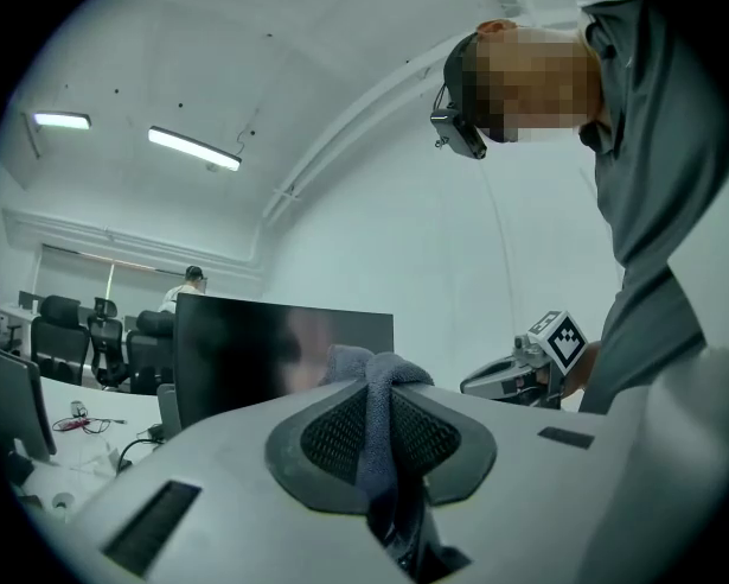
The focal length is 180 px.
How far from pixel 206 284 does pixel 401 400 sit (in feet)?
11.942

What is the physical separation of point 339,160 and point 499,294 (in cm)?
251.8

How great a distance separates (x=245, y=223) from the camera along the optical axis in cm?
274.8

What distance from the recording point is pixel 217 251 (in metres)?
2.404

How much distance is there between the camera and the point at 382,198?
1.397 metres

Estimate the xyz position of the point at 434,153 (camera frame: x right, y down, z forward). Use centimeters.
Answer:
(50.9, -102.8, 107.3)

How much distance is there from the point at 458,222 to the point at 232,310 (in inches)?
43.03

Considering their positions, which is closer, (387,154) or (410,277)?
(410,277)

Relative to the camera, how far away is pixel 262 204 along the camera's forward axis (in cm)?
293.8

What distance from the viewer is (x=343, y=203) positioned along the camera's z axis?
6.009ft

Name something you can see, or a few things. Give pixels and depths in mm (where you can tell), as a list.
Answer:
- seated person [185, 290]
- dark blue cloth [379, 435]: 92 mm

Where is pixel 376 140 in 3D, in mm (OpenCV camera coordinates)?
(118, -1686, 1637)

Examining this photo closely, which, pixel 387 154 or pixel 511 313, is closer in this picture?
pixel 511 313

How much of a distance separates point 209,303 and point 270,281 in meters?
3.074

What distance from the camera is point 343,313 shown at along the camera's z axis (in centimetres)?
49.7

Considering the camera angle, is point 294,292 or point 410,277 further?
point 294,292

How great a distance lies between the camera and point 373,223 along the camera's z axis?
143.1 cm

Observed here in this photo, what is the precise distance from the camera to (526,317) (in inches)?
24.24
